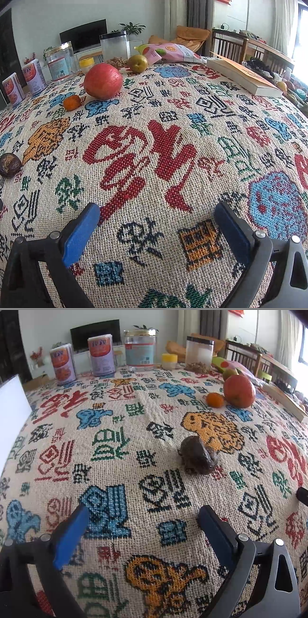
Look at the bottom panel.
What distance separates the dark wrinkled round fruit at pixel (198, 458) from the camera (centimetres)? Format: JSON
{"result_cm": 12.0}

Depth reading at the big red fruit at pixel (239, 391) (centimetres)? Format: JSON
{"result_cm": 20.4}

Range to the patterned tablecloth at pixel (120, 443) (centimetres)? Format: JSON
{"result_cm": 16.3}

What's the depth of the spot at pixel (228, 477) in this frame (centimetres)? Format: JSON
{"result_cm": 13.7}

From the camera's point of view, which is nearer: the spot at pixel (260, 406) or the spot at pixel (206, 573)? Format: JSON
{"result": "spot at pixel (206, 573)"}

Which sits further from the lens, the spot at pixel (221, 428) or the spot at pixel (126, 378)? Format: JSON
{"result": "spot at pixel (126, 378)"}

